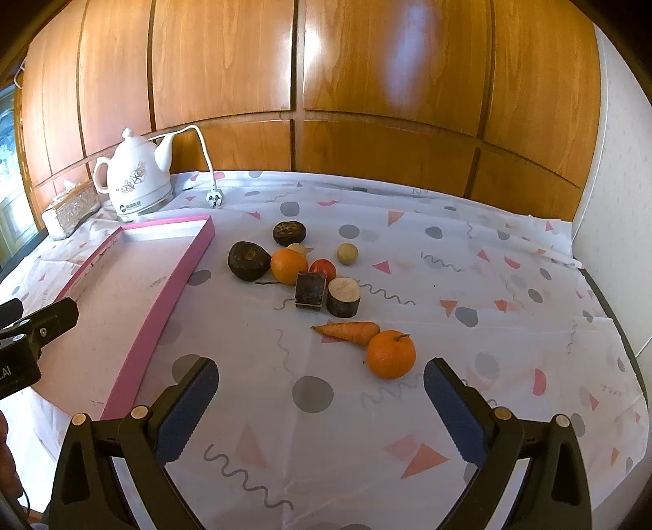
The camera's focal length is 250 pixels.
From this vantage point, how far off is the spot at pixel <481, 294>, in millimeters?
270 mm
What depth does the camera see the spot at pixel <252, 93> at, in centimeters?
39.1 cm
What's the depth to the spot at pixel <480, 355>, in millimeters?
201 mm
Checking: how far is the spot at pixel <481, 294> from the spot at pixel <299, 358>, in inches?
9.3 in
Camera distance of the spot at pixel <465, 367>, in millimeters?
191 mm
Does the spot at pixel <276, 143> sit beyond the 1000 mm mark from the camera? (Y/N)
N
